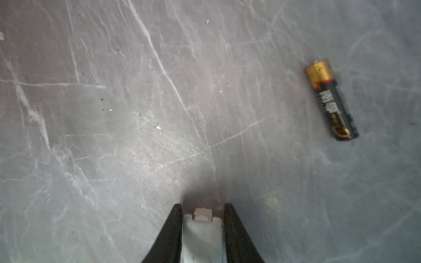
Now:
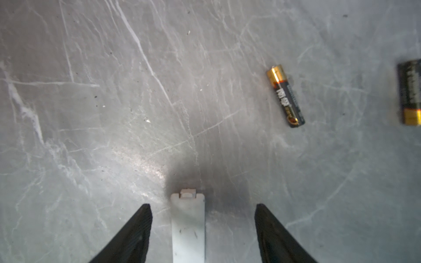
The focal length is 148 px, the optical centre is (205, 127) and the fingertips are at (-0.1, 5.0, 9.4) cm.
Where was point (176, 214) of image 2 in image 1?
[188, 238]
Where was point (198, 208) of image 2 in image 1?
[214, 234]
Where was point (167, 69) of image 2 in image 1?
[181, 67]
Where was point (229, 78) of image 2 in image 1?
[256, 77]
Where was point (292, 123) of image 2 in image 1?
[340, 135]
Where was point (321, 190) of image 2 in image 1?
[375, 222]
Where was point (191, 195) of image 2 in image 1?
[206, 219]
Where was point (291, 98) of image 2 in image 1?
[341, 103]
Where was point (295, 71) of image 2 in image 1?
[345, 67]
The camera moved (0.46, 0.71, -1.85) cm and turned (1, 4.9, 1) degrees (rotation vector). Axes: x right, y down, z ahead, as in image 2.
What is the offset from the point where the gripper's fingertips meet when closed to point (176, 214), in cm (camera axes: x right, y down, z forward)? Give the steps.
Match in image 1: (188, 238)
Lens distortion: small
Without the rotation = (188, 238) rotated by (-1, -4.9, -1) degrees = (177, 244)
Shift in y = 244 - 214 = 30 px
Pixels from centre = 244 - 127 = 117 px
Depth = (focal length × move down - pixels from centre × move ahead) / shift = (148 × 0.71 - 117 × (-1.85)) / 30 = (105.08 - (-216.45)) / 30 = 321.53 / 30 = 10.7 cm
Right of the camera ≈ -2.1 cm
Down from the camera ≈ 5.9 cm
Offset = (right, down, depth) - fingertips = (-2.1, 5.9, 10.7) - (-0.1, 5.0, 9.4) = (-2.0, 0.9, 1.3) cm
Is that point where the fingertips would close? maybe
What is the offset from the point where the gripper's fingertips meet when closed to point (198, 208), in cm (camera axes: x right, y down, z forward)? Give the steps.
Match in image 1: (214, 234)
Lens distortion: small
Without the rotation = (214, 234) rotated by (-1, -4.9, -1) degrees = (203, 238)
Shift in y = 238 - 208 = 30 px
Pixels from centre = 238 - 127 = 111 px
Depth = (focal length × move down - pixels from centre × move ahead) / shift = (148 × 0.71 - 111 × (-1.85)) / 30 = (105.08 - (-205.35)) / 30 = 310.43 / 30 = 10.3 cm
Right of the camera ≈ -0.5 cm
Down from the camera ≈ 5.3 cm
Offset = (right, down, depth) - fingertips = (-0.5, 5.3, 10.3) - (-0.1, 5.0, 9.4) = (-0.4, 0.3, 0.9) cm
Is that point where the fingertips would close? maybe
